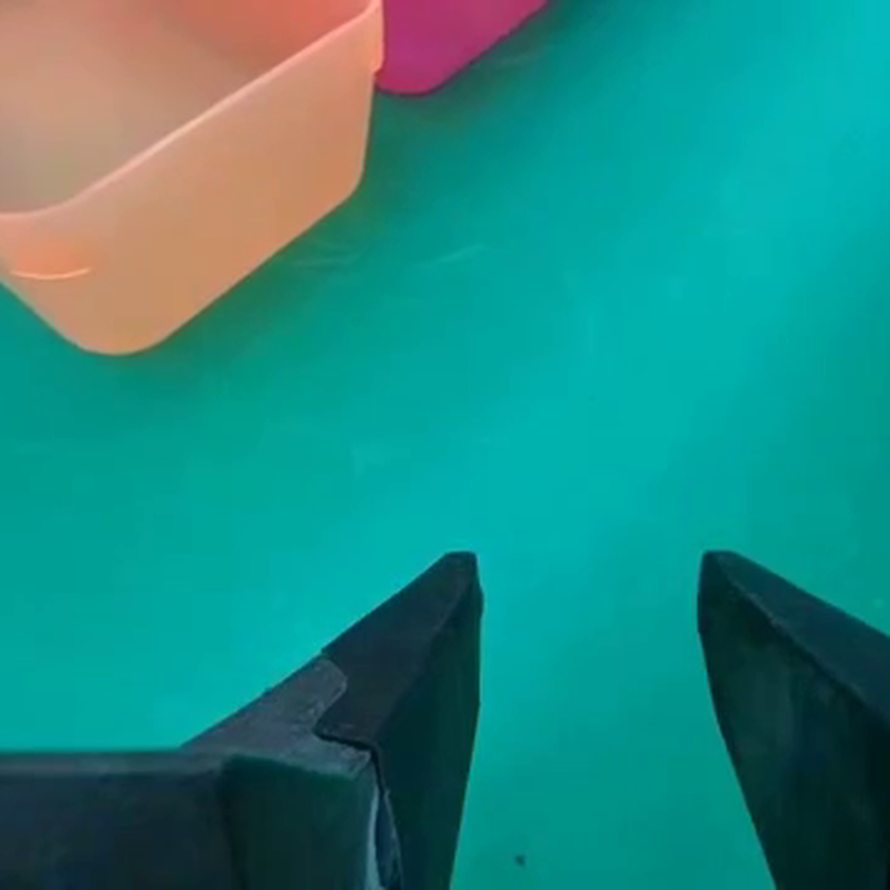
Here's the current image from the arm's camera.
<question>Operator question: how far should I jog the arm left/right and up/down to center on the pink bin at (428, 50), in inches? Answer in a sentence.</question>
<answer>The alignment correction needed for the pink bin at (428, 50) in the tool frame is 1.7 inches left and 3.6 inches up.</answer>
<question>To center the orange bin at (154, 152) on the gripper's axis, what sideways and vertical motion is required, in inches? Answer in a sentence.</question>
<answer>The planar move that aligns the end effector with the orange bin at (154, 152) is 3.6 inches left and 2.3 inches up.</answer>
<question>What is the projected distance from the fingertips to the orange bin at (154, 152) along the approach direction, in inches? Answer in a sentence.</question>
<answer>The gripper's remaining advance to be level with the orange bin at (154, 152) is 3.8 inches.</answer>
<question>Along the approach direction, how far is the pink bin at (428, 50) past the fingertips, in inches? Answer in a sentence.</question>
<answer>In the pointing direction, the distance still to close between the jaws and the pink bin at (428, 50) is 8.6 inches.</answer>
